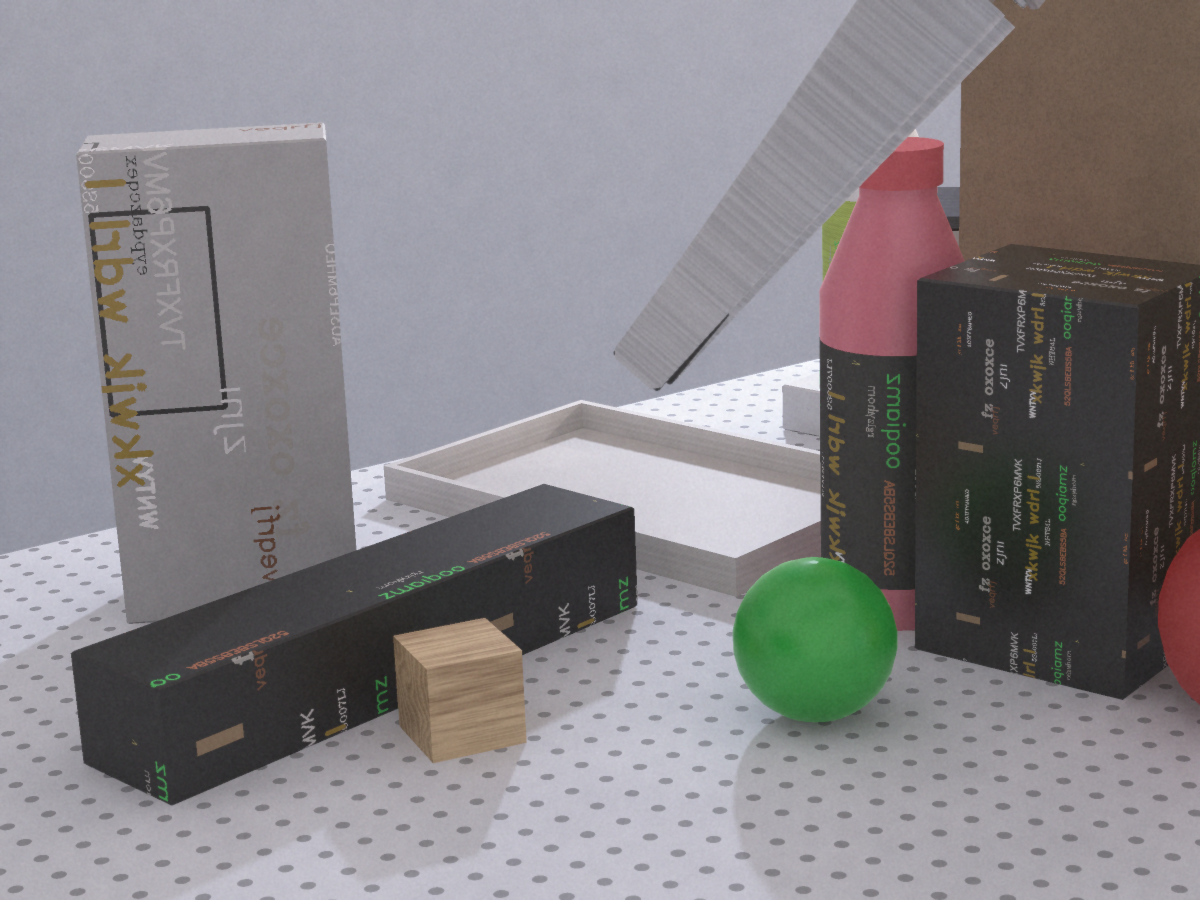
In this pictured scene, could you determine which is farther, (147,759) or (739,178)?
(147,759)

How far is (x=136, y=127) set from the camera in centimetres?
307.9

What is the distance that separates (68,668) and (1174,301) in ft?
1.263

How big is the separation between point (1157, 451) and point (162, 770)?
1.041 ft

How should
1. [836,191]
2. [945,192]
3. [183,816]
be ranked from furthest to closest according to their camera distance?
[945,192] > [183,816] > [836,191]

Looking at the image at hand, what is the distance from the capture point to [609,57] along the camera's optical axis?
308.5 centimetres

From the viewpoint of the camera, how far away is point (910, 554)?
0.736m

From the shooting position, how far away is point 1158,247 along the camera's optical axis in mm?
746

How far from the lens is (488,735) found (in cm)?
66.3

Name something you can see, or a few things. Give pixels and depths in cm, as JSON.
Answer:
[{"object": "block", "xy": [460, 689], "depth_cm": 65.5}, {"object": "tray", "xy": [651, 465], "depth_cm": 92.4}]

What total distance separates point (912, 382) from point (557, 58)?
242.9 centimetres

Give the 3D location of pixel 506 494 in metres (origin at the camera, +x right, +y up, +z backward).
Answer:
(-0.037, -0.018, -0.856)

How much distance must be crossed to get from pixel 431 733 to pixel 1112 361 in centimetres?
23.4

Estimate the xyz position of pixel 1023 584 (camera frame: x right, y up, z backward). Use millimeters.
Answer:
(136, -43, -694)

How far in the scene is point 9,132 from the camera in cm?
307.2

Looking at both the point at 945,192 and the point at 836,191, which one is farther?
the point at 945,192

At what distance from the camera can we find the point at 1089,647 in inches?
26.96

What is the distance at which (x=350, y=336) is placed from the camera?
125.39 inches
